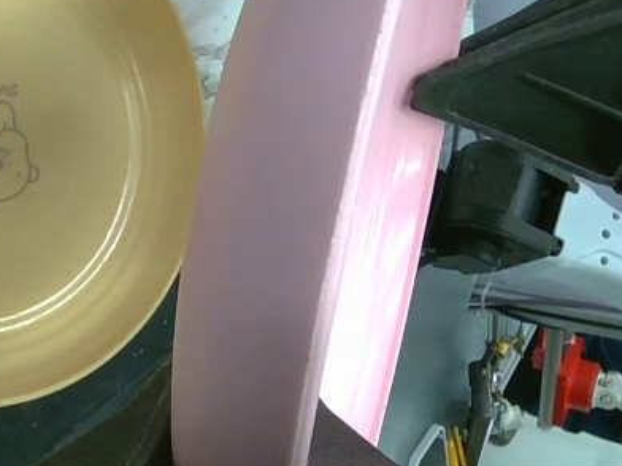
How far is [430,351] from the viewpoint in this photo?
0.723 m

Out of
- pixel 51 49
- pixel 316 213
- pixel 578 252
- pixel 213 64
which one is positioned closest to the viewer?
pixel 316 213

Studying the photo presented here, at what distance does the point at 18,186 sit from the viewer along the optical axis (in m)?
0.253

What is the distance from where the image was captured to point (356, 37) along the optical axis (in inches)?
2.92

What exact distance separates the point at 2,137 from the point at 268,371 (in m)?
0.215

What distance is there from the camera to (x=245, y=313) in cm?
7.6

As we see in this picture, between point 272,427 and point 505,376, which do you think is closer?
point 272,427

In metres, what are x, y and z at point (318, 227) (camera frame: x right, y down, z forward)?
(0.001, -0.001, 0.072)

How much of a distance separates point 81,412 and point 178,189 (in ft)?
0.411

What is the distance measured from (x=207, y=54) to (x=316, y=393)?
0.996 ft

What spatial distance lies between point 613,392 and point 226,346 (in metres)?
1.520

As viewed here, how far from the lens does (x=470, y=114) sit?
0.769ft

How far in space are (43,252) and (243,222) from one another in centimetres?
21.8

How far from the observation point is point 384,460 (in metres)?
0.083

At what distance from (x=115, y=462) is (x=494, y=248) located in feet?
1.247

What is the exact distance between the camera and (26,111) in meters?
0.253

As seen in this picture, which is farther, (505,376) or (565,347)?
(565,347)

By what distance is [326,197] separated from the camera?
0.237 feet

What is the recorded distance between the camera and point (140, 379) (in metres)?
0.335

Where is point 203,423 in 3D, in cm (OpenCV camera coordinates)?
(-1.4, 2.5, 7.9)

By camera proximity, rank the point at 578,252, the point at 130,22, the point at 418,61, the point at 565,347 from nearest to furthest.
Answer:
the point at 418,61 → the point at 130,22 → the point at 578,252 → the point at 565,347

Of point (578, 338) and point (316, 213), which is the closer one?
point (316, 213)

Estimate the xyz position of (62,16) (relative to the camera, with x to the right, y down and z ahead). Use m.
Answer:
(-0.104, -0.091, 0.261)
